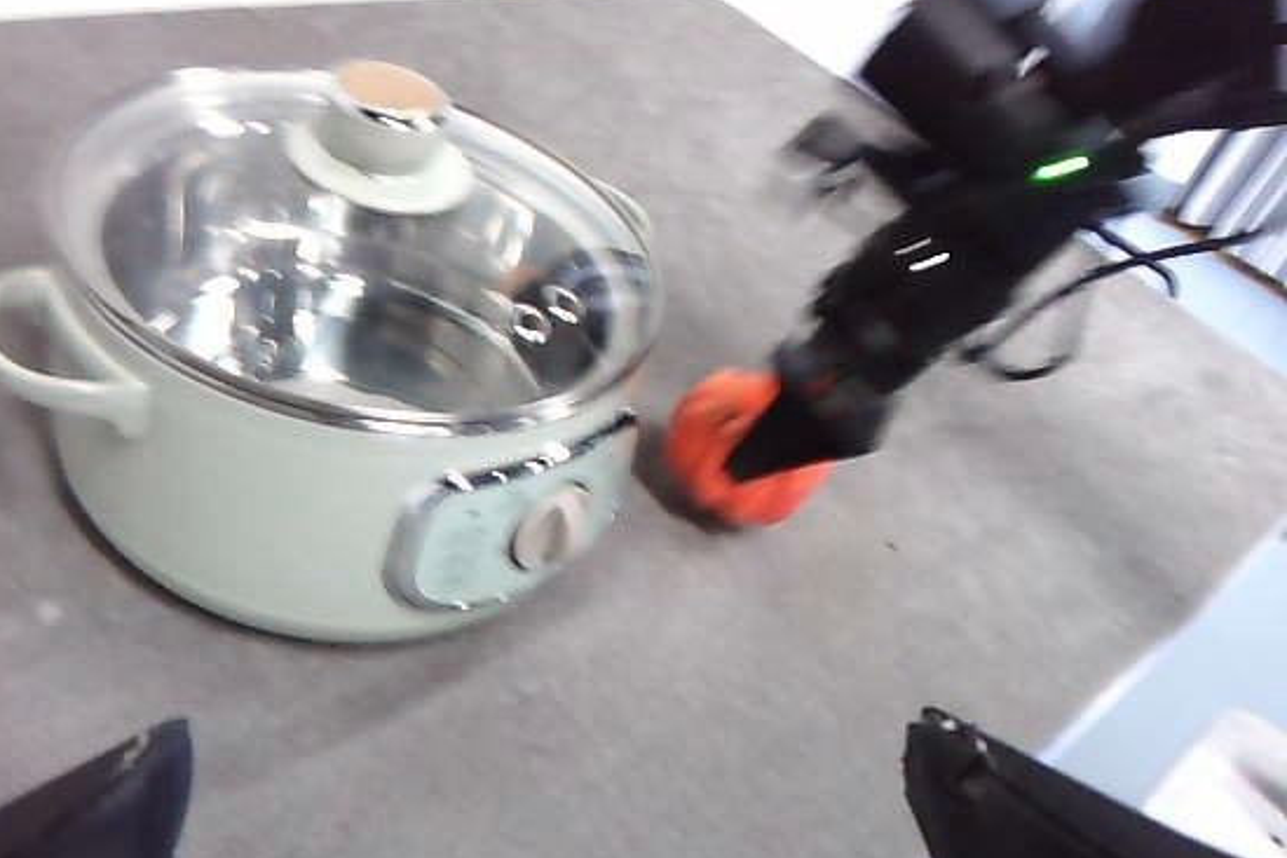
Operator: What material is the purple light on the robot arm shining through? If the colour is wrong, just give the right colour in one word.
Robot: Green
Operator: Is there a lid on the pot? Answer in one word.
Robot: Yes
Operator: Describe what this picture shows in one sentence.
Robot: A pale green electric pot with a glass lid sits on a grey surface while a black robot arm holds or touches a round orange-red object beside it.
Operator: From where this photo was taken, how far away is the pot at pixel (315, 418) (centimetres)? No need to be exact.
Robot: approximately 35 cm
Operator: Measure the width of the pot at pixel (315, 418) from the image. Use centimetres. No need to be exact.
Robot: approximately 25 cm
